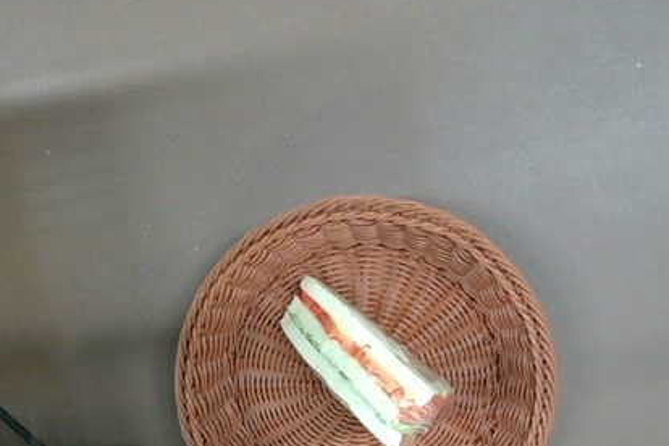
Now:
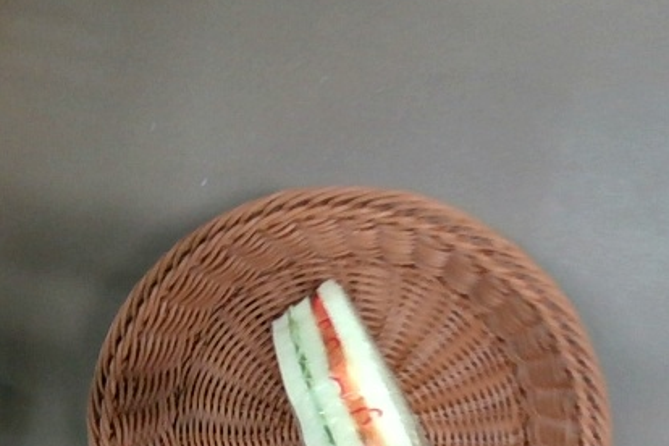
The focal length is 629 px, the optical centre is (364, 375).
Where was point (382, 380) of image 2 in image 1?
[364, 326]
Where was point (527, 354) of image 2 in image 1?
[461, 271]
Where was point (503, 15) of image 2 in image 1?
[347, 50]
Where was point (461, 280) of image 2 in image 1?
[394, 239]
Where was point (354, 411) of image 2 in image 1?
[353, 353]
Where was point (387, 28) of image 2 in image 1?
[274, 92]
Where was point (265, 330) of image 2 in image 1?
[277, 329]
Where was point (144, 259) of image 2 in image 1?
[177, 317]
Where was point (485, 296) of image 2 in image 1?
[414, 243]
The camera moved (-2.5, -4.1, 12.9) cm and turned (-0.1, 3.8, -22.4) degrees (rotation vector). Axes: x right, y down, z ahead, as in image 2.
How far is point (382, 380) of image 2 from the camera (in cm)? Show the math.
Match in image 1: (364, 326)
Lens distortion: small
With the camera's turn undone = (364, 326) rotated by (0.1, -3.8, 22.4) degrees = (342, 321)
Shift in y = 321 − 380 = -59 px
Pixels from centre = 321 − 375 = -54 px
Depth = (focal length × move down − pixels from centre × move ahead) ÷ shift = (629 × (-4.1) − (-54) × 12.9) ÷ (-59) = (-2578.9 − (-696.6)) ÷ (-59) = -1882.3 ÷ (-59) = 31.9 cm
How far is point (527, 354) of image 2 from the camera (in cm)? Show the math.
Match in image 1: (461, 271)
Lens distortion: small
With the camera's turn undone = (461, 271) rotated by (0.1, -3.8, 22.4) degrees = (452, 307)
Shift in x = 452 − 527 = -75 px
Pixels from centre = 452 − 364 = 88 px
Depth = (focal length × move right − pixels from centre × move ahead) ÷ shift = (629 × (-2.5) − 88 × 12.9) ÷ (-75) = (-1572.5 − 1135.2) ÷ (-75) = -2707.7 ÷ (-75) = 36.1 cm
